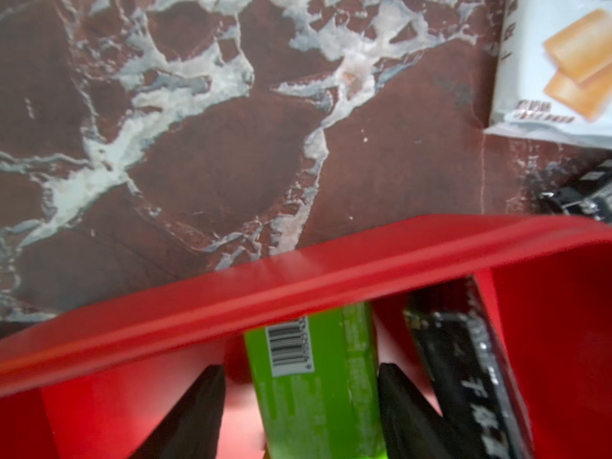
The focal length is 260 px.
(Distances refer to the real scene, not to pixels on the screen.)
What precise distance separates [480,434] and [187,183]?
0.118m

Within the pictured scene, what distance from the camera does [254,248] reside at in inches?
4.08

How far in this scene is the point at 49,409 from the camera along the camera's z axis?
101mm

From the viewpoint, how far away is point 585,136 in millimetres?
90

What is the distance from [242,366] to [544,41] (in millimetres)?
153

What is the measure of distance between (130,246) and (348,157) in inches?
3.64

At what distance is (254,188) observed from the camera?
0.102 meters

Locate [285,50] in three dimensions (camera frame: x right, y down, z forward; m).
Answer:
(-0.008, -0.064, 0.099)

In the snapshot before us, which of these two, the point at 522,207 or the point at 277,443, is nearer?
the point at 277,443

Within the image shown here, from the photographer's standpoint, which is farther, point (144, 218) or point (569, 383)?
point (144, 218)

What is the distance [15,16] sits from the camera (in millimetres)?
95

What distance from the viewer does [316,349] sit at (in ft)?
0.271

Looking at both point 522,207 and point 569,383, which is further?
point 522,207

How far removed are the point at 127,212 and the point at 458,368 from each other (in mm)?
121

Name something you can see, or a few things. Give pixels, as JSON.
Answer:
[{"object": "red storage box", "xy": [291, 278]}]

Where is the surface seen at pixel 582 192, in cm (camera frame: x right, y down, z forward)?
(9.9, -1.3, 9.5)

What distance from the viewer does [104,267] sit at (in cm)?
10.2

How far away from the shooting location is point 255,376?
0.278 ft
